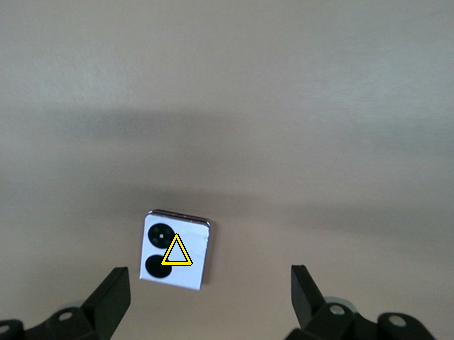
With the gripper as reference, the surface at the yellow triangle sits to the left.
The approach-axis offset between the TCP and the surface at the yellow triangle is 13.7 centimetres.
